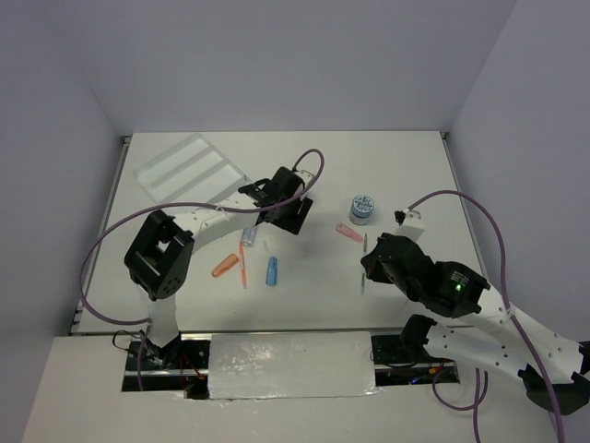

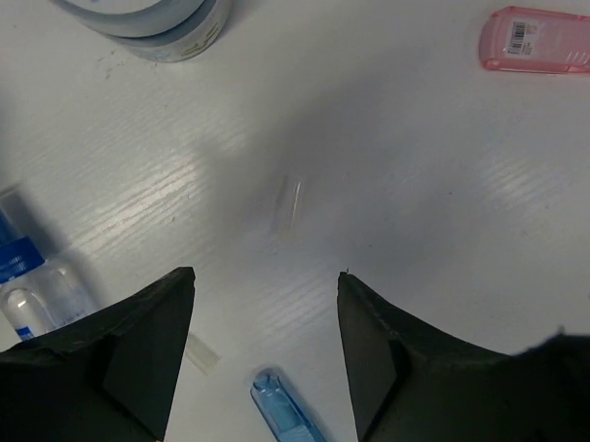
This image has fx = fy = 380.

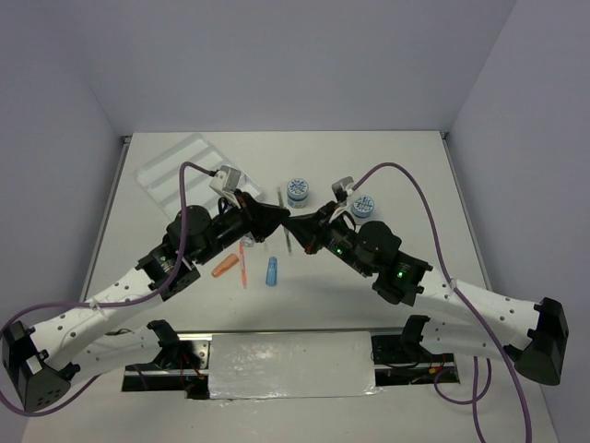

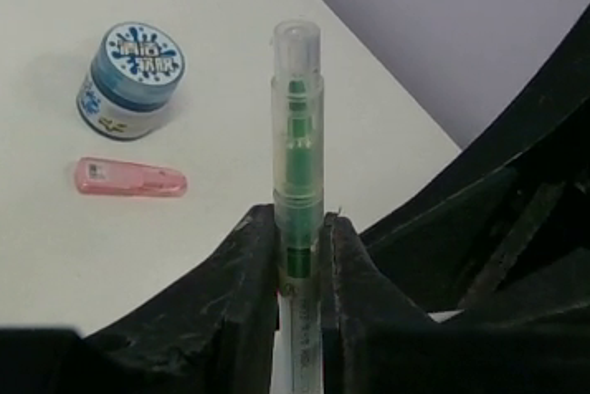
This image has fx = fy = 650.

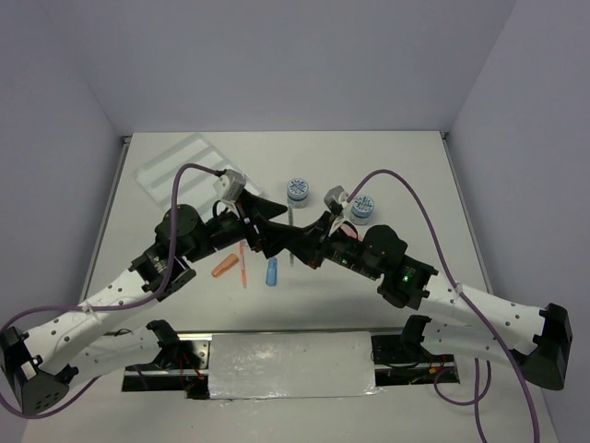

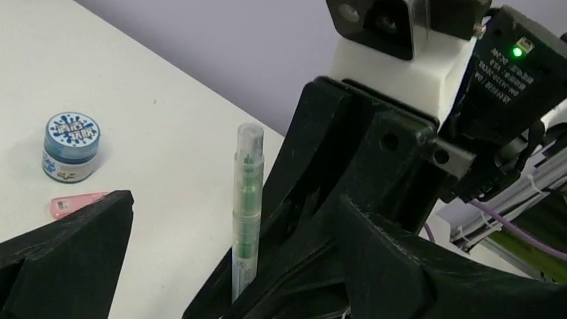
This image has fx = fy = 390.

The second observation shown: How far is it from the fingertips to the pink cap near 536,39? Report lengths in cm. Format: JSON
{"result_cm": 16.7}

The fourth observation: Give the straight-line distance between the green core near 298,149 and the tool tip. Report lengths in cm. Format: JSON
{"result_cm": 3.1}

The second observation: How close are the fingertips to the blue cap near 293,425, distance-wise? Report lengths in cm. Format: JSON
{"result_cm": 12.8}

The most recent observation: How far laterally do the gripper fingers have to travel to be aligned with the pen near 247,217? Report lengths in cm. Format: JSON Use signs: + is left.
{"left_cm": -0.6}

